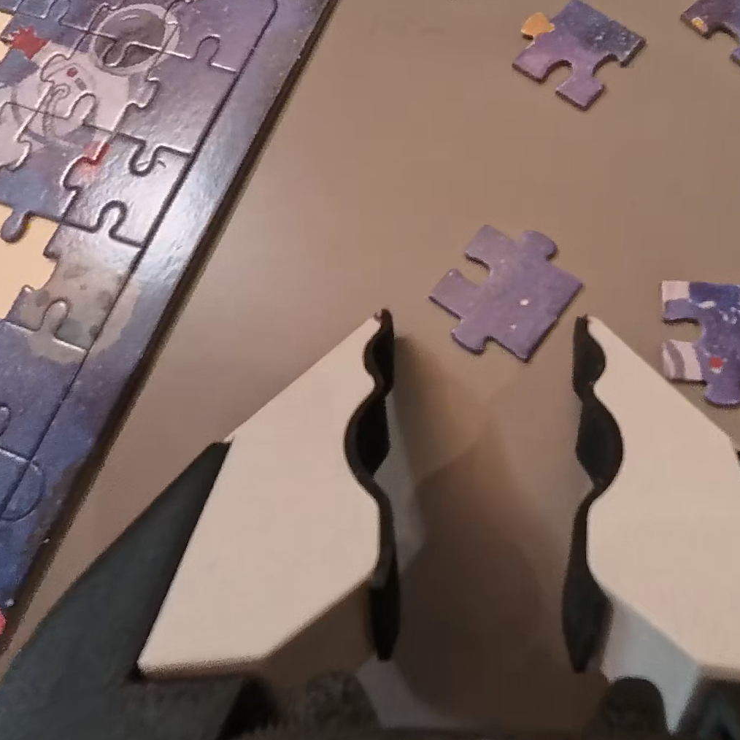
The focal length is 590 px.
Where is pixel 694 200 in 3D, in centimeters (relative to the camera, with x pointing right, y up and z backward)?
(9.2, 4.8, -15.0)

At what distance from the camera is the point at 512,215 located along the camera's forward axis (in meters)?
0.162

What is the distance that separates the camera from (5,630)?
0.164 meters

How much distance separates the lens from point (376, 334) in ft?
0.400

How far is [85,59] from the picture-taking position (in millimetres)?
211

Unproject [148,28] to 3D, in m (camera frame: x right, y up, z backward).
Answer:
(-0.067, 0.110, -0.209)

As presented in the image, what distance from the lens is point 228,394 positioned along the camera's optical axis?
0.168 metres

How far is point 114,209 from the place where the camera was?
19.2 cm

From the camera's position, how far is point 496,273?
0.157 meters

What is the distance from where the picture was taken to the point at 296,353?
0.545ft

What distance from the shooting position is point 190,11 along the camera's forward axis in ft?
0.681
